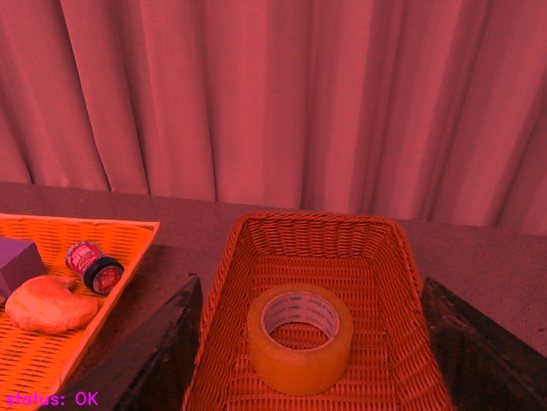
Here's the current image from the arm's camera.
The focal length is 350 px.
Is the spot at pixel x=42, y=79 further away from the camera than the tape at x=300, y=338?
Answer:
Yep.
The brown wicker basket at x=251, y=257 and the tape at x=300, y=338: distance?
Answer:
5.7 inches.
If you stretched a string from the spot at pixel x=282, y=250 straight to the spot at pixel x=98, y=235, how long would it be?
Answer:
10.9 inches.
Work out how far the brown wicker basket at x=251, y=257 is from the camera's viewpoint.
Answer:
20.1 inches.
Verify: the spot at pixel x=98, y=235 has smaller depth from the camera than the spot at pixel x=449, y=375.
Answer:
Nope.
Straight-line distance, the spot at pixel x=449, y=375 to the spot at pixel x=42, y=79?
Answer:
28.7 inches.
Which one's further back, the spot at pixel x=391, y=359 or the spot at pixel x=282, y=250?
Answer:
The spot at pixel x=282, y=250.
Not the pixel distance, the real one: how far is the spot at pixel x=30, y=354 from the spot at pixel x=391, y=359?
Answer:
15.8 inches.
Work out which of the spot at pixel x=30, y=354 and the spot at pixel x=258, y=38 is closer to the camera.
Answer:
The spot at pixel x=30, y=354.
